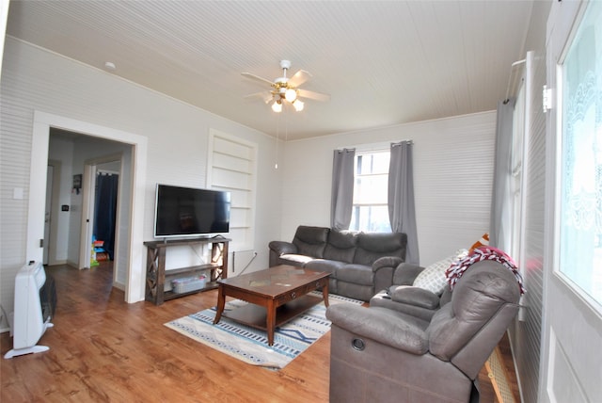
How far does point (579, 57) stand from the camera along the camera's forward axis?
0.84 m

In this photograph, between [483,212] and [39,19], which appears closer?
[39,19]

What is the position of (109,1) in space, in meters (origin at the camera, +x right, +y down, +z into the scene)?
(-1.44, -1.50, 2.04)

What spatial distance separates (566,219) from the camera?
930mm

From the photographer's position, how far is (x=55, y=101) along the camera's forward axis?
2.80 metres

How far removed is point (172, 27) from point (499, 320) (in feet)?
9.97

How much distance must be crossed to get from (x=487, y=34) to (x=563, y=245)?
210cm

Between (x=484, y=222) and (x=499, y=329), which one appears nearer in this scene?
(x=499, y=329)

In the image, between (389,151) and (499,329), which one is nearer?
(499,329)

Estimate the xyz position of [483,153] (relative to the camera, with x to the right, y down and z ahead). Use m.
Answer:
(2.57, -0.67, 3.83)

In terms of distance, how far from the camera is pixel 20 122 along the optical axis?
102 inches

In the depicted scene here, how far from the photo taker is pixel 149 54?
272 centimetres

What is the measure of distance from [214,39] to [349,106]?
6.63 feet

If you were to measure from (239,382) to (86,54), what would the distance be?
11.1 ft

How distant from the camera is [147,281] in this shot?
11.6ft

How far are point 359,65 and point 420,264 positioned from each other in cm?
303

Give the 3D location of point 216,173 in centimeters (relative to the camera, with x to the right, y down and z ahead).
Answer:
(-142, -47, 461)

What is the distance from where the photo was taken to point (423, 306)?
7.37 ft

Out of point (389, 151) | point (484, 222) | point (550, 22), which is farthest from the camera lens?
point (389, 151)

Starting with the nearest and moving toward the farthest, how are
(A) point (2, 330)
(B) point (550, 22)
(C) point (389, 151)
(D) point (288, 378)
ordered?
(B) point (550, 22), (D) point (288, 378), (A) point (2, 330), (C) point (389, 151)

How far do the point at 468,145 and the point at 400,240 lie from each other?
169 centimetres

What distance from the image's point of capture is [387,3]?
1.97 m

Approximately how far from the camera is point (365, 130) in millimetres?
4891
